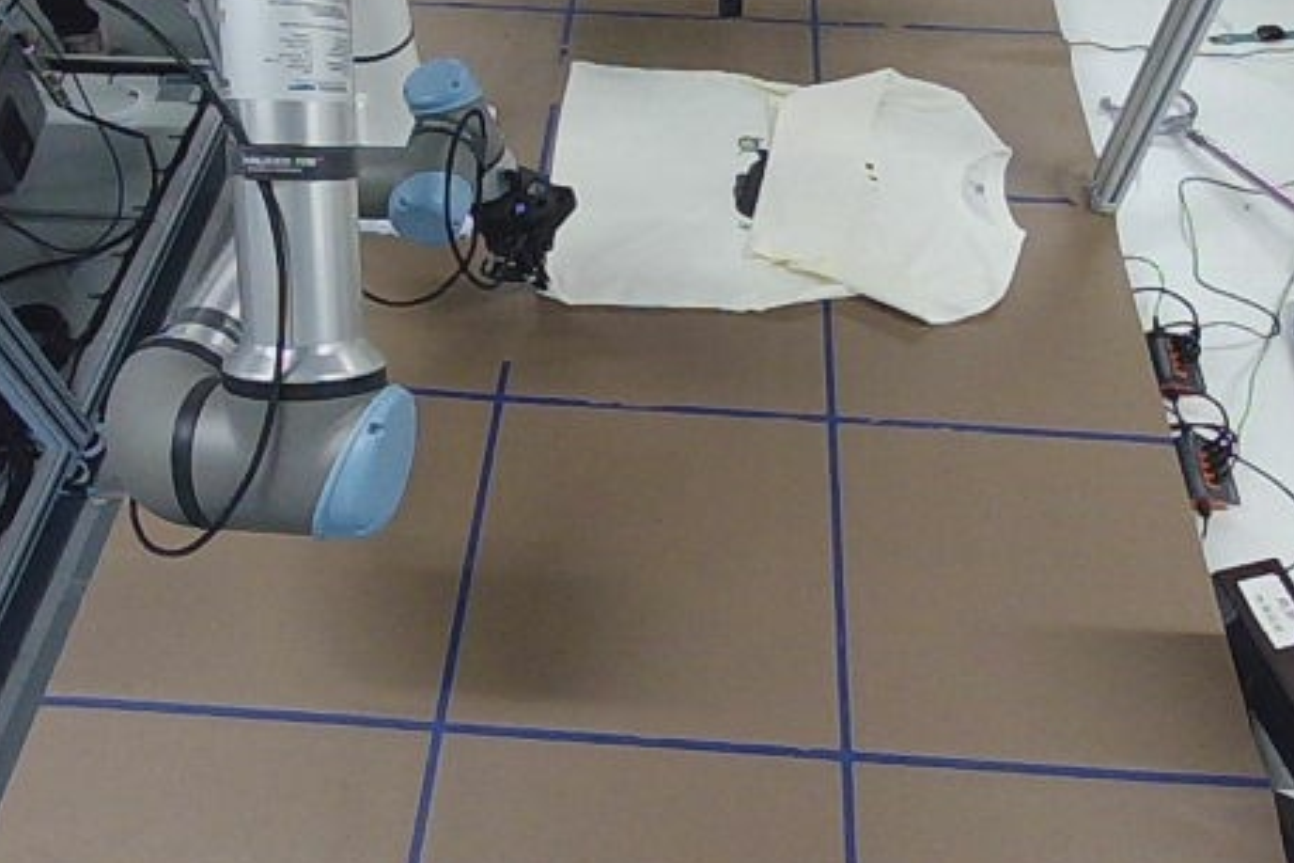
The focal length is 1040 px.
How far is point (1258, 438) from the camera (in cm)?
135.3
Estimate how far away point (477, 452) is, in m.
1.22
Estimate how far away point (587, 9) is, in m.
1.72
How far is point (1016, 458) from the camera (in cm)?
120.9
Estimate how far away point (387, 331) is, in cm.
131.6
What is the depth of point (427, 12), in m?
1.70
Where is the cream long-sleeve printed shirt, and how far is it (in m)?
(692, 187), 1.467 m
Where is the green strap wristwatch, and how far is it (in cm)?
(1264, 32), 186.6 cm
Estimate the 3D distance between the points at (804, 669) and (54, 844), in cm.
72.9
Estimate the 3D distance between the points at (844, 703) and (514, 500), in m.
0.42
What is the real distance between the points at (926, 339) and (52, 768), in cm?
107.3
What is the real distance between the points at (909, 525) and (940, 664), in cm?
16.4
